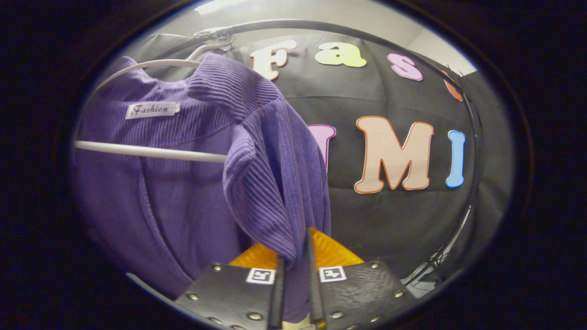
Point (384, 233) sits 0.477 m from the camera.
The photo places point (380, 202) at a depth of 0.482 m.
From the lens, point (390, 106) is about 0.432 m away.
In the real scene, point (372, 173) and point (333, 195) are separated by 0.170 m, point to point.
The photo places point (351, 162) at a depth of 0.491 m.
The direct distance between point (390, 106) and point (351, 162) works out to 0.307 m.
